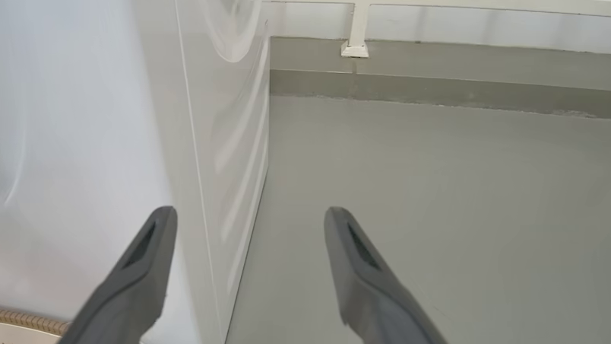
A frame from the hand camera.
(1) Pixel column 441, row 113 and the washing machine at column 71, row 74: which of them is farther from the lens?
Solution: pixel column 441, row 113
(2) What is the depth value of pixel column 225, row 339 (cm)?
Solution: 46.9
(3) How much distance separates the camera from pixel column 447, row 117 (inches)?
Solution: 39.6
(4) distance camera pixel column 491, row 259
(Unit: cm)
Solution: 63.4
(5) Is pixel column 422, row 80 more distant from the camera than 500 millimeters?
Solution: yes
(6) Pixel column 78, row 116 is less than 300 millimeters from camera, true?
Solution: yes
